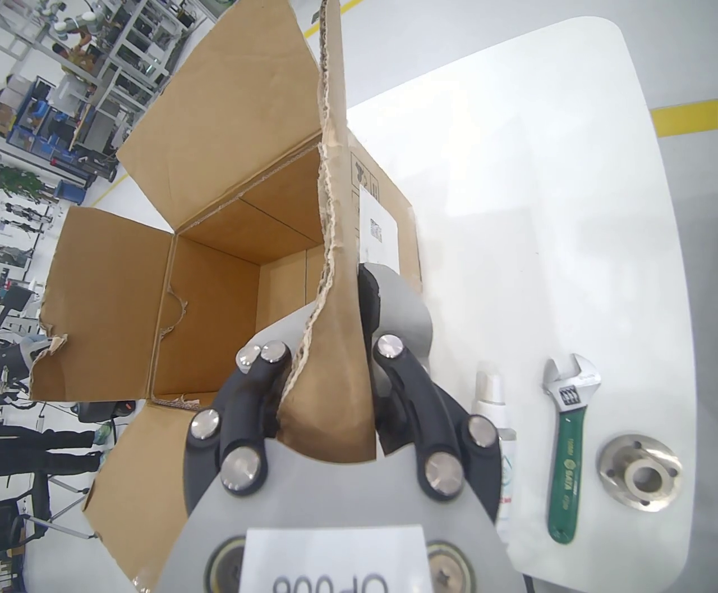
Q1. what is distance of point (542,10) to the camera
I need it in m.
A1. 1.035

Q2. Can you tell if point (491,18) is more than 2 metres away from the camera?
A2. Nope.

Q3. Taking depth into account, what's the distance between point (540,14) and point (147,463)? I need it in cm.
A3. 189.8

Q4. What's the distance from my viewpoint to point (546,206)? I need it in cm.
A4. 28.6

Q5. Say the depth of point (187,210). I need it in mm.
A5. 337

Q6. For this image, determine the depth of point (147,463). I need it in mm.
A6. 240

